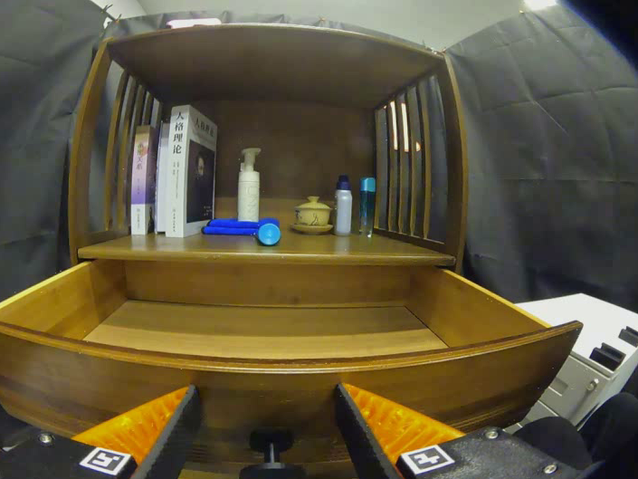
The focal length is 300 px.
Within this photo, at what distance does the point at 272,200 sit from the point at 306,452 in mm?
609

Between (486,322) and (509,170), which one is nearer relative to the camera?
(486,322)

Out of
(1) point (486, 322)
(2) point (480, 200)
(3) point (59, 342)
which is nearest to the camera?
(3) point (59, 342)

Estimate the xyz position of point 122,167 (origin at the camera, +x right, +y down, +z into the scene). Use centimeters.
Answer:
(-32.9, -15.4, 41.7)

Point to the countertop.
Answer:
(258, 253)

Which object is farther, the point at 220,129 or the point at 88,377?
the point at 220,129

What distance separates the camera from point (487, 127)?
3.509 ft

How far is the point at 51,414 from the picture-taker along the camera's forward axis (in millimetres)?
106

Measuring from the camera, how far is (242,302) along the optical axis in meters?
0.441

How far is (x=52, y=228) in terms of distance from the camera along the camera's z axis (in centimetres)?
67.1

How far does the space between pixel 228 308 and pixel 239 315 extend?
0.031 metres

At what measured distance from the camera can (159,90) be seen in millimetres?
496

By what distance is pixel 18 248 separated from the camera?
55.5 centimetres

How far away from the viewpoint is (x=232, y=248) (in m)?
0.369

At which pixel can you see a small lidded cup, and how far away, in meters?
(312,214), 0.574 meters

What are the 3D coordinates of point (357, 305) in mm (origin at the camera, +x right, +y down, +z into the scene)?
(67, 124, 481)

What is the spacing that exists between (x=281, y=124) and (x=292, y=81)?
0.481 ft

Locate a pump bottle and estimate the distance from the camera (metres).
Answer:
[248,187], 0.564 metres

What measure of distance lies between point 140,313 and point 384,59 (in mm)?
609

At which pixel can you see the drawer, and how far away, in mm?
[267, 371], 131 mm

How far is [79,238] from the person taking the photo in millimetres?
296
